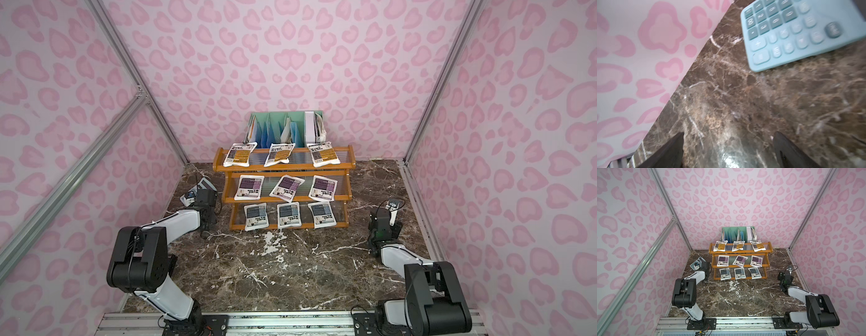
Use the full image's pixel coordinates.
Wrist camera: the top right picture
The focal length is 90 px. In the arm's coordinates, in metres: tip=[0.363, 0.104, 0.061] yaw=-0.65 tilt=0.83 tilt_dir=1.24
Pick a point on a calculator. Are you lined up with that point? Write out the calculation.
Calculator: at (793, 36)
Spot straight below the gripper: (739, 129)
Offset right in the image ≈ 0.082 m
Offset up in the image ≈ 0.107 m
Image right, in the arm's axes = (cos(yaw), sin(yaw)) = (cos(-0.65), sin(-0.65)) = (0.796, -0.605)
Image up, in the arm's axes = (-sin(yaw), cos(yaw)) = (0.605, 0.796)
Move = offset right * image right + offset up * image up = 0.082 * (0.796, -0.605) + 0.107 * (0.605, 0.796) = (0.130, 0.036) m
New position = tip + move = (0.363, 0.104) + (0.130, 0.036) = (0.493, 0.140) m
Distance to move = sqrt(0.130^2 + 0.036^2) = 0.135 m
Lined up (within 0.02 m)? 0.135 >= 0.02, so no
